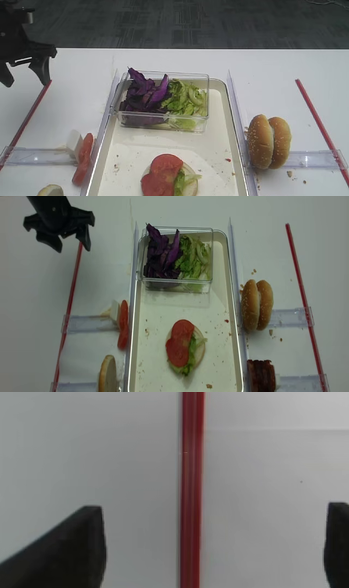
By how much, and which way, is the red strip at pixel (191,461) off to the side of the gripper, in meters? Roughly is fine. Probably 0.01 metres to the left.
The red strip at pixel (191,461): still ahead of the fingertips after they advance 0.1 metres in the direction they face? No
